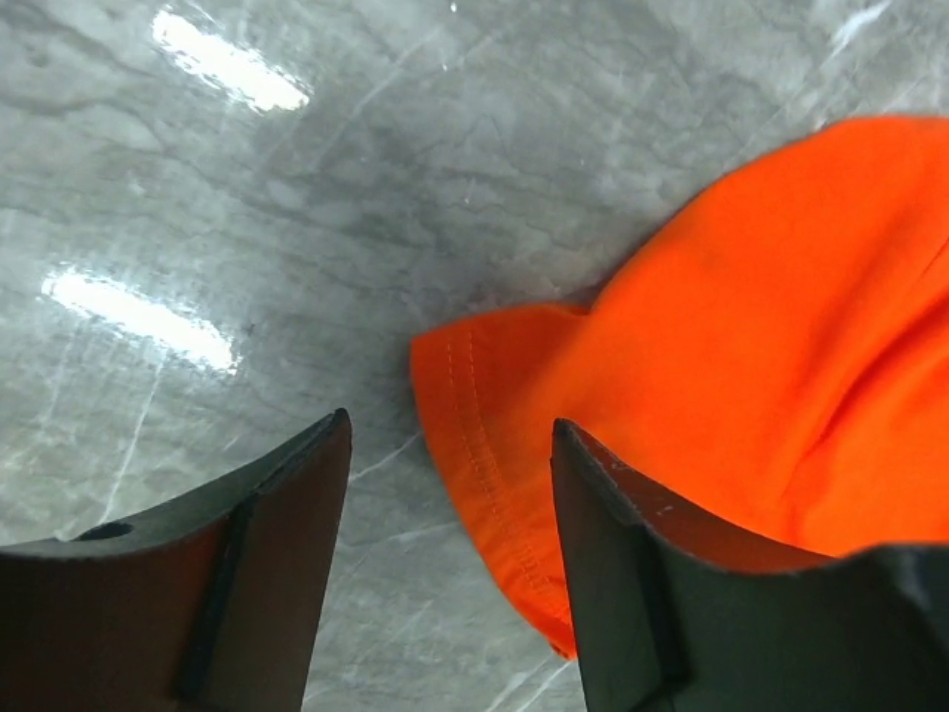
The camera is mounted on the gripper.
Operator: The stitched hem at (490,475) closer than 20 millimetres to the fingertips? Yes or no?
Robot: No.
